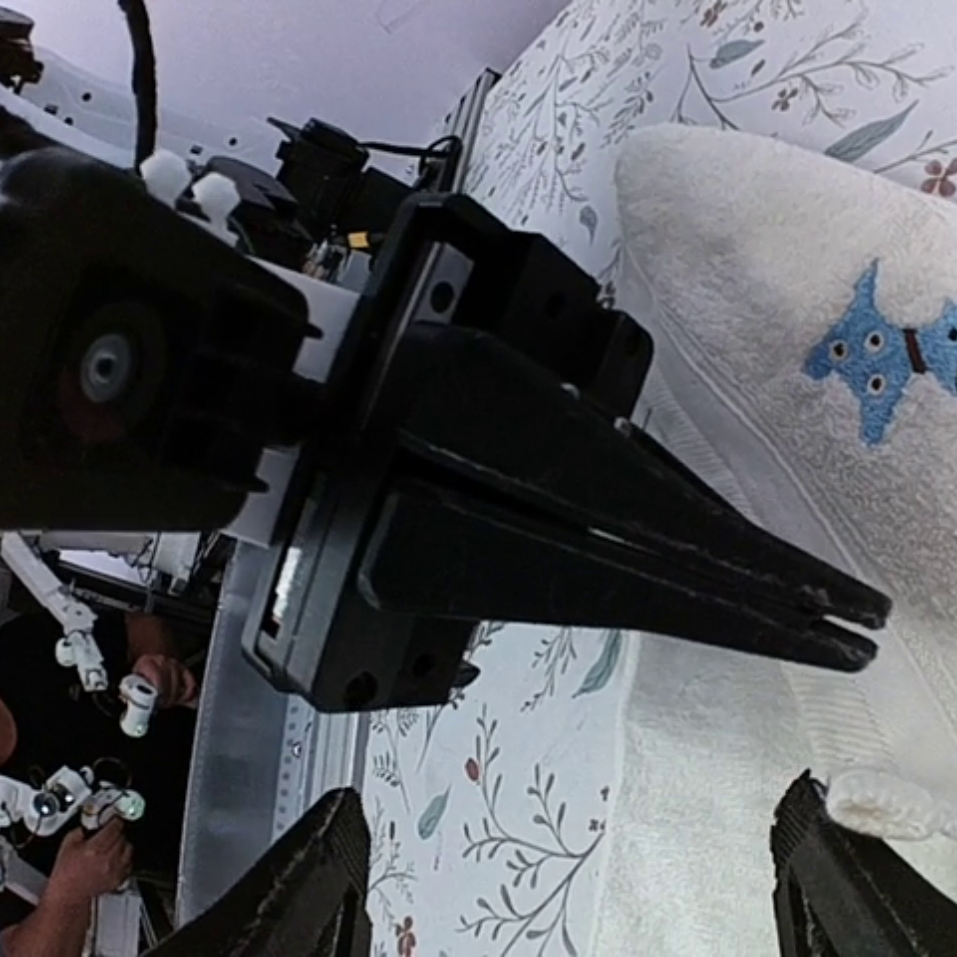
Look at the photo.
Query: Checking alignment with the towel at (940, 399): does the arm go left or right?
Result: Right
Query: would 2 centimeters of forward travel leave the gripper short of the towel
Reply YES or NO.
Result: YES
